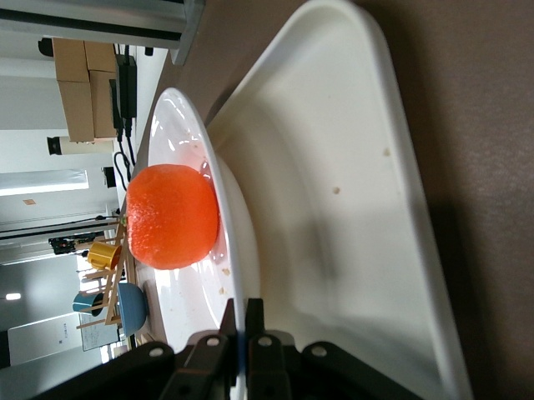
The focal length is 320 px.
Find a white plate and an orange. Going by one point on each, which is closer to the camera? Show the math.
White plate: pixel (310, 133), depth ≈ 14.1 cm
Orange: pixel (171, 200), depth ≈ 18.6 cm
Comparison: 14.1 < 18.6
Closer: white plate
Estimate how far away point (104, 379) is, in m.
0.096
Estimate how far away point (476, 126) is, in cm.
8.2
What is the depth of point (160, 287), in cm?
29.7
